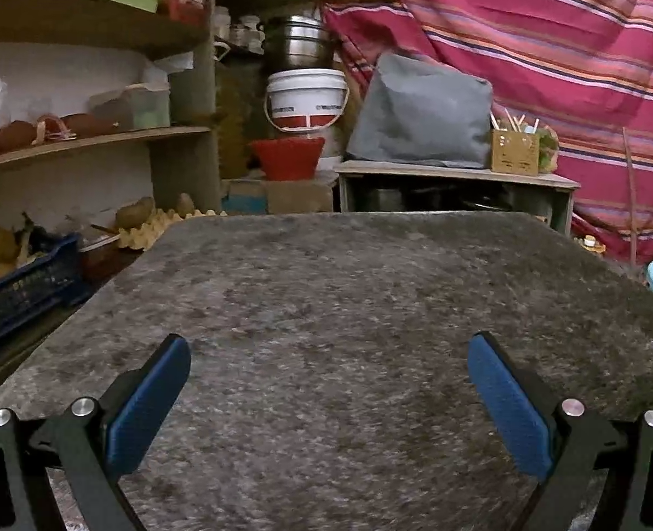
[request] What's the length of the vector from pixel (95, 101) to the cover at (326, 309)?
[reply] 81.4 centimeters.
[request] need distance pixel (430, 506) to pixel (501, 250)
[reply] 40.7 centimeters.
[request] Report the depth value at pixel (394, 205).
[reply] 109.1 centimeters.
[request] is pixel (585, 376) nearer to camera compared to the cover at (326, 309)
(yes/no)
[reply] Yes.
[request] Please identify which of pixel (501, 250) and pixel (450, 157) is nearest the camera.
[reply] Pixel (501, 250).
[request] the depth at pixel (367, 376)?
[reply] 24.7 centimeters.
